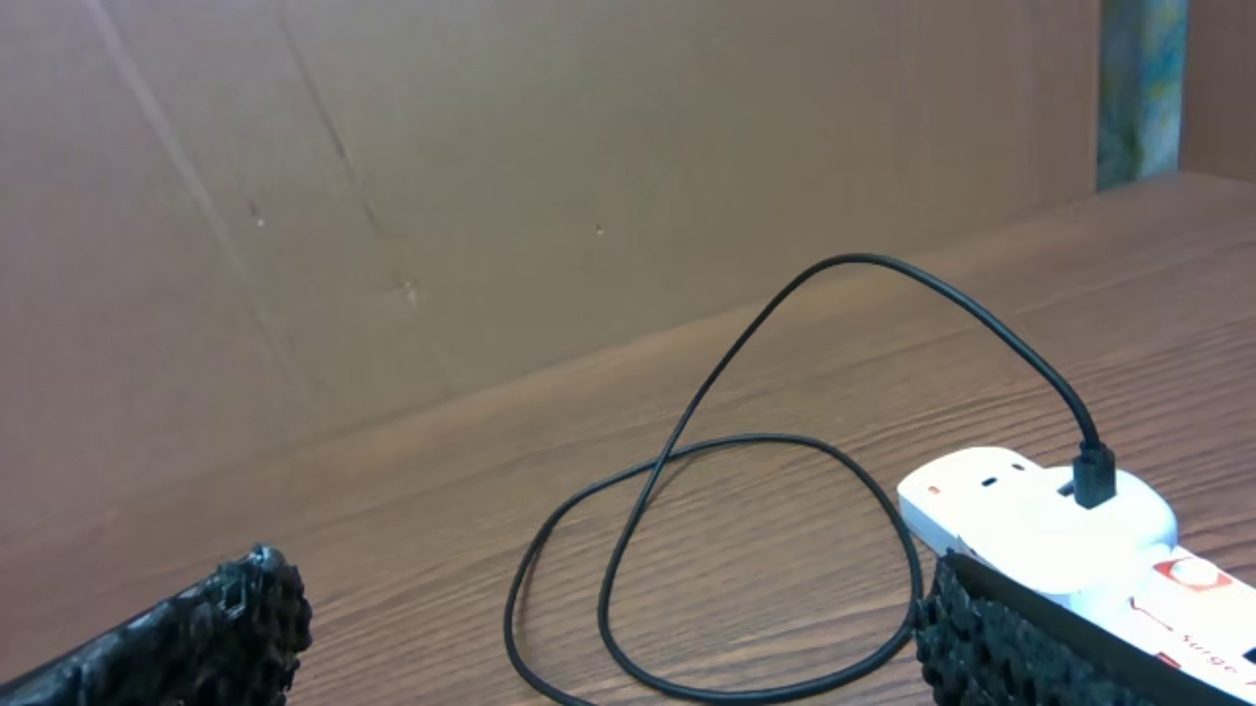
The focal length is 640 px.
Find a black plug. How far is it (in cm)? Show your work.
Location: (1096, 459)
Edges: (1095, 442), (1095, 504)
Apparent size = 504 − 442 = 62 px
True size ≈ 2.4 cm
Distance = focal length × true size / apparent size = 640 × 2.4 / 62 = 24.8 cm
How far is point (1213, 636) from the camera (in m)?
0.207
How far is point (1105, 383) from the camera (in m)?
0.367
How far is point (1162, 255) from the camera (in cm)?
46.2
